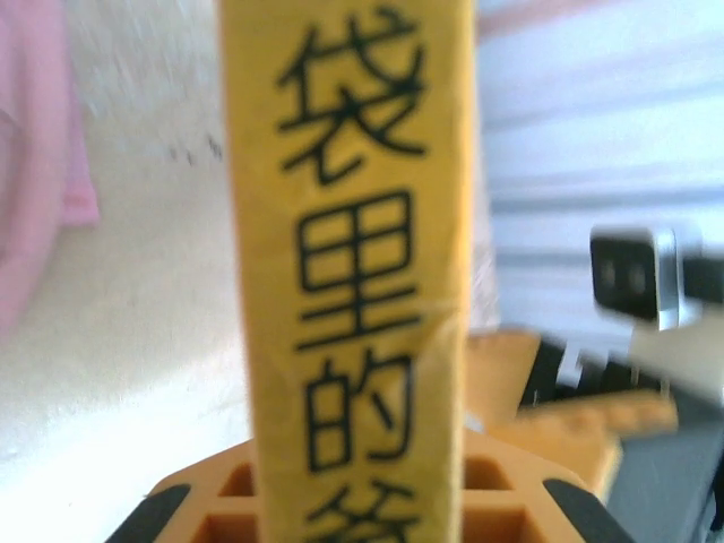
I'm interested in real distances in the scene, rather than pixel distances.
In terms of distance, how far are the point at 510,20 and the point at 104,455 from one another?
0.573 metres

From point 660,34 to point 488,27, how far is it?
0.599 feet

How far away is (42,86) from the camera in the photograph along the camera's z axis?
0.165m

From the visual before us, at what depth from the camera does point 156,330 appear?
0.692 ft

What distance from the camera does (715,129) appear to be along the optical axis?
17.13 inches

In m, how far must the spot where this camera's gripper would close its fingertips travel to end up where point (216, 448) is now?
0.177

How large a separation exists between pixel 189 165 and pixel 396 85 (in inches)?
7.99

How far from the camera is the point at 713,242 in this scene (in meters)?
0.465

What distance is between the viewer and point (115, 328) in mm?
196

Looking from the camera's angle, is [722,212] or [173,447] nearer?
[173,447]

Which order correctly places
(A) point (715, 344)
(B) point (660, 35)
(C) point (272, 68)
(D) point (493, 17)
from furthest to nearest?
(D) point (493, 17) > (B) point (660, 35) > (A) point (715, 344) > (C) point (272, 68)

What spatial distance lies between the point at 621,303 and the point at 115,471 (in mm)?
244

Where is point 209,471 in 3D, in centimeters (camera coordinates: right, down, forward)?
(-2.3, 3.1, 6.8)

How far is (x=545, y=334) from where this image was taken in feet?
2.001

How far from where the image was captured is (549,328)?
0.605 meters

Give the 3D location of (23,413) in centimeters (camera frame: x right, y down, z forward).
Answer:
(-13.0, 5.6, 17.0)

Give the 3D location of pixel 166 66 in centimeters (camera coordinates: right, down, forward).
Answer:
(-9.2, -9.7, 21.0)

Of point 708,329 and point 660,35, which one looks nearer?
point 708,329

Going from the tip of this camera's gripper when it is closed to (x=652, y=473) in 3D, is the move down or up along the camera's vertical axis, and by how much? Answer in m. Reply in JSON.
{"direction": "down", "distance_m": 0.027}

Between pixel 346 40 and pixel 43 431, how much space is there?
0.665 ft

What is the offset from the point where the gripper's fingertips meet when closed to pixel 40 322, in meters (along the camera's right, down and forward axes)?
(-0.127, -0.013, 0.079)

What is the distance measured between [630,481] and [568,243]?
0.474m

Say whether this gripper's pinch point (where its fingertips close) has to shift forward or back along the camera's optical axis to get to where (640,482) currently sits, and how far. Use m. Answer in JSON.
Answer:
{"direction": "forward", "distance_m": 0.036}

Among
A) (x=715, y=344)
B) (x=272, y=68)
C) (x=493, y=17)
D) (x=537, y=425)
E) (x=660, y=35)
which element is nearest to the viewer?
(x=272, y=68)

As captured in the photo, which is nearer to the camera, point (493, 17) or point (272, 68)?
point (272, 68)

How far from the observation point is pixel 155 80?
206 mm

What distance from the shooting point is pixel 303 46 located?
4.1 cm
